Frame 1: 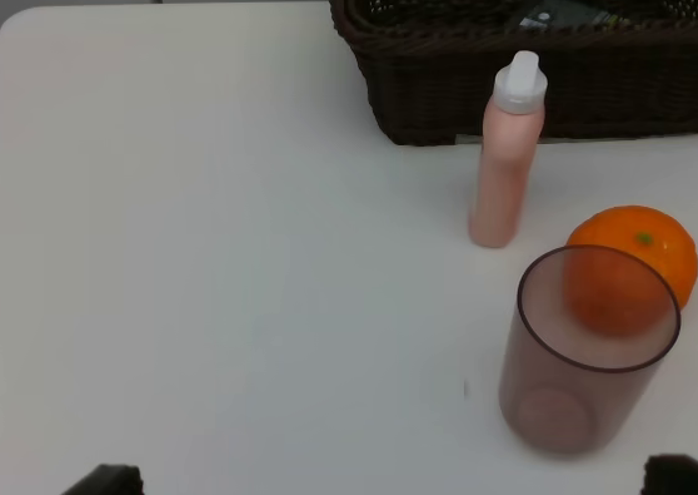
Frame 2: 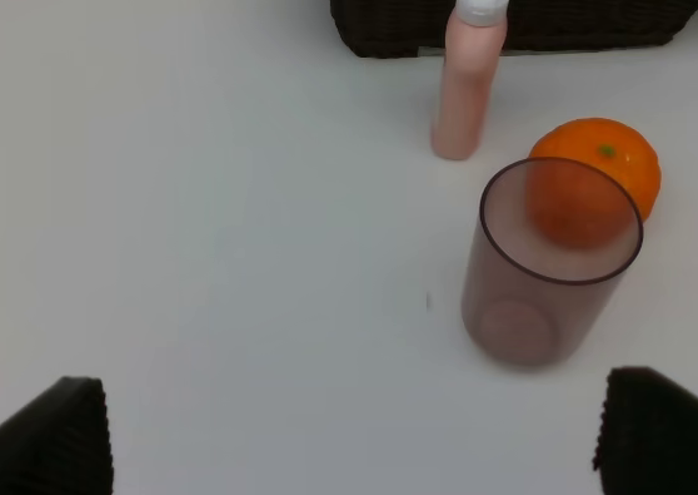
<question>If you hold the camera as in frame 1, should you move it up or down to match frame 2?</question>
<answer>Down</answer>
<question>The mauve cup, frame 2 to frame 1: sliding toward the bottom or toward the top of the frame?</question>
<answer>Toward the bottom</answer>
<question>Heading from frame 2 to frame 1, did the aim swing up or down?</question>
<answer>Up</answer>
